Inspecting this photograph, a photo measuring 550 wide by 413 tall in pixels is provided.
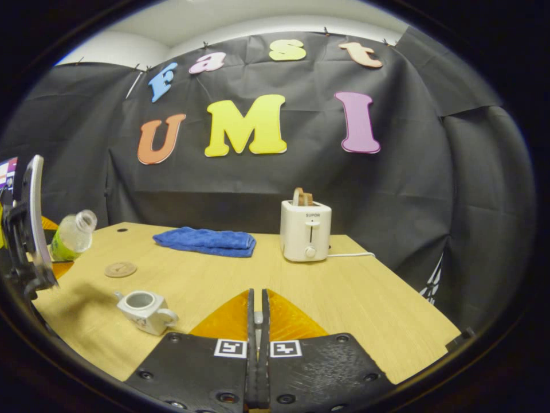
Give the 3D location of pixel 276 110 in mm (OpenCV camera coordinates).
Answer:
(14, -446, 658)

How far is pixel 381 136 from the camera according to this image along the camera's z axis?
0.571 m

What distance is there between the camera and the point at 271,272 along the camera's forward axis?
41.8 cm

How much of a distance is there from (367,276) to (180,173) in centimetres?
83.7

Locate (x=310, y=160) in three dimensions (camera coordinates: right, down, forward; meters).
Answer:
(0.133, -0.195, 0.653)

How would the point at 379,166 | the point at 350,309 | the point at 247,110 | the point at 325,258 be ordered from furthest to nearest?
the point at 247,110
the point at 379,166
the point at 325,258
the point at 350,309

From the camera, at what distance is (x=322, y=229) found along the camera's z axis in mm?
460

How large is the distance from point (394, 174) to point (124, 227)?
1.264 metres

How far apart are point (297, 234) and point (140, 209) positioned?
85.2cm

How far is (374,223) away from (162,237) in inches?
31.63

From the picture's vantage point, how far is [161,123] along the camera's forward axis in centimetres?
75.2

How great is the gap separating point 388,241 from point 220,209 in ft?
2.349

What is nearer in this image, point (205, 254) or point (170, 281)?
point (170, 281)

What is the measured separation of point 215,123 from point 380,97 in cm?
74.5

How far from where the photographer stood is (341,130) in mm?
605

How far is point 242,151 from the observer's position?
2.305ft

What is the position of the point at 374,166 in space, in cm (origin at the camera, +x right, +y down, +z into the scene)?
(38.5, -17.4, 60.8)

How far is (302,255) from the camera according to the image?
1.534ft

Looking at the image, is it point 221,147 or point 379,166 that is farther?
point 221,147

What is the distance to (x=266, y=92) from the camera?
2.158 ft

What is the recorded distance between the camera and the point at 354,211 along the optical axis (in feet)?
2.196

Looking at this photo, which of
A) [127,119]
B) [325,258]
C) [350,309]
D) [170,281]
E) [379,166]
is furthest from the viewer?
[127,119]
